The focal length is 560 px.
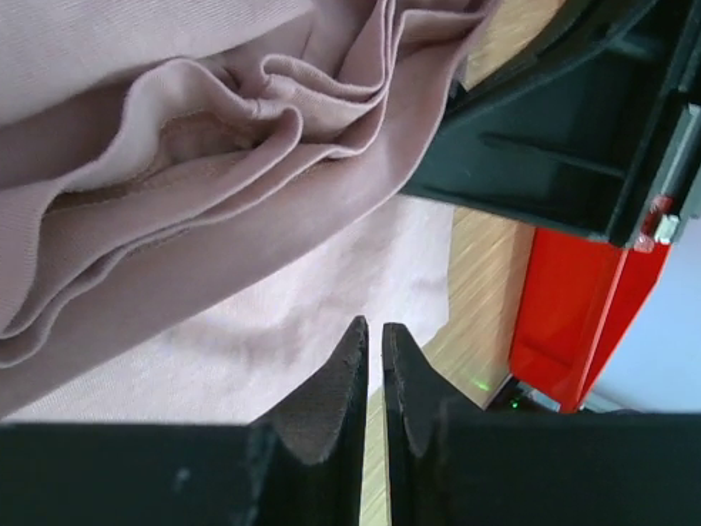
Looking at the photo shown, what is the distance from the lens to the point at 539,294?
489mm

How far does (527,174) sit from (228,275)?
0.104 meters

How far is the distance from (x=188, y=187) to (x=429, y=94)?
82 mm

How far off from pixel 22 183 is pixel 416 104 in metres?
0.108

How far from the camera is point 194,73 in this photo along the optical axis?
134 millimetres

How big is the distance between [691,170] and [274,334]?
15.1 centimetres

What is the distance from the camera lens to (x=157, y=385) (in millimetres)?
169

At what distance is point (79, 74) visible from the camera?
5.02 inches

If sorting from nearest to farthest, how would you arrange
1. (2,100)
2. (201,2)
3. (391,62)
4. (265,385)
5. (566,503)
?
(566,503), (2,100), (201,2), (391,62), (265,385)

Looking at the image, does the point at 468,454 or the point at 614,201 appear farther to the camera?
the point at 614,201

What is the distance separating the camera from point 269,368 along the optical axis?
0.210 m

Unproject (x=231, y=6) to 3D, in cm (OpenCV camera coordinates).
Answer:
(-3.1, -6.6, 14.6)

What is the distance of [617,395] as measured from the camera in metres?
0.858

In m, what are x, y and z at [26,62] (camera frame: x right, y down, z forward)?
(-0.068, -0.042, 0.120)

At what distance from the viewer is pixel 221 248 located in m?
0.142

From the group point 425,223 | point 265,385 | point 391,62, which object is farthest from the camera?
point 425,223

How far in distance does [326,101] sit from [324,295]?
92 mm

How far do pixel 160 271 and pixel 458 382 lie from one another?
36.8 cm

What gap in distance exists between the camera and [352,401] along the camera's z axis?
91 millimetres

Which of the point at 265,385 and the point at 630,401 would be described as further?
the point at 630,401

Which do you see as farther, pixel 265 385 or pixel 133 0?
pixel 265 385

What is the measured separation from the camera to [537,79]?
0.166 meters

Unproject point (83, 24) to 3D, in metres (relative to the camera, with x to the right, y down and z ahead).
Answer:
(-0.058, -0.052, 0.125)
